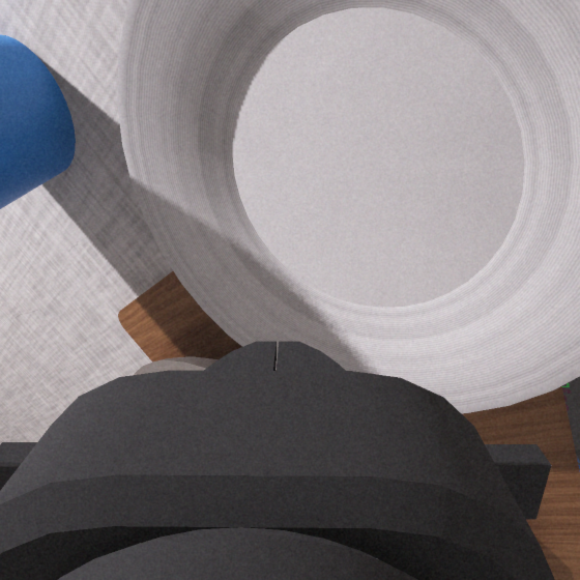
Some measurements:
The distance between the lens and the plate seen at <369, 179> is 5 inches.
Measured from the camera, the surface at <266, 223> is 6 inches away.
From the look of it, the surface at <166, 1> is 5 inches from the camera.
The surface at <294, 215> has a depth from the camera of 6 inches.
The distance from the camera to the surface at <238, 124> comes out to 5 inches.
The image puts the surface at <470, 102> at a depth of 4 inches.
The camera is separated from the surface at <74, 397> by 13 inches.
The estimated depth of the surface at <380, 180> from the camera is 5 inches.
